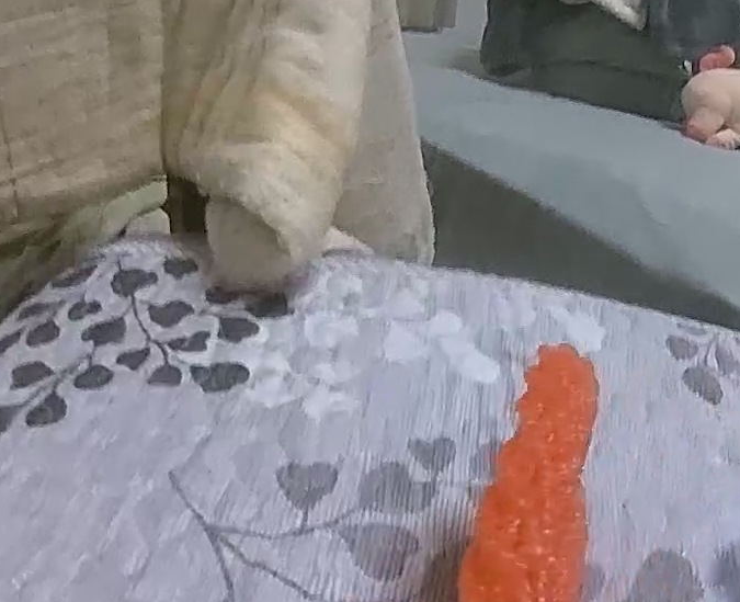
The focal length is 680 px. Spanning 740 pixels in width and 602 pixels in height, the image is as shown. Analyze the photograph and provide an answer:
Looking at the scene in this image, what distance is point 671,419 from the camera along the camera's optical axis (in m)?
0.257

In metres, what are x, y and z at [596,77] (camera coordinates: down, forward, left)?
(-0.483, 1.288, -0.437)

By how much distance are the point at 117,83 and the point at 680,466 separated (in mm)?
345

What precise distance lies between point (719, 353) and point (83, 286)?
32.7cm

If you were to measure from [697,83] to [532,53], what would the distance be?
0.381 metres

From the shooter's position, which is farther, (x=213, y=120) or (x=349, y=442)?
(x=213, y=120)

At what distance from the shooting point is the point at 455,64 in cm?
146.3

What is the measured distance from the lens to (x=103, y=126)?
1.172 ft

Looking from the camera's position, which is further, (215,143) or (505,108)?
(505,108)

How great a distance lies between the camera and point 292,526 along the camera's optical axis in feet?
0.657

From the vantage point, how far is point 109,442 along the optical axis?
9.16 inches

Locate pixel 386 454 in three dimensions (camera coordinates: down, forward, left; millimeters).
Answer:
(54, 232, -5)

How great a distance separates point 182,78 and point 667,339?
11.94 inches

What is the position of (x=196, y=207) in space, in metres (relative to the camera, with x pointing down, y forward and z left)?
(-0.059, 0.398, 0.105)

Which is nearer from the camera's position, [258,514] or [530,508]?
[530,508]

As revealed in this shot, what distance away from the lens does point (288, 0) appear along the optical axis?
320 mm

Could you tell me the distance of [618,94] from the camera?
126.1 cm

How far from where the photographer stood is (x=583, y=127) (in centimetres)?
96.5

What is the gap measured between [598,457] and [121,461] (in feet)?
0.575

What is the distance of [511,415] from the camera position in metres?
0.255

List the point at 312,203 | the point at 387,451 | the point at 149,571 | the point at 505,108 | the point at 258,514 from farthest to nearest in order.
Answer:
1. the point at 505,108
2. the point at 312,203
3. the point at 387,451
4. the point at 258,514
5. the point at 149,571

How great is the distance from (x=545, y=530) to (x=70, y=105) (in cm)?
34.0

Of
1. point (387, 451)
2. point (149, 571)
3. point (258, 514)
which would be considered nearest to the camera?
point (149, 571)
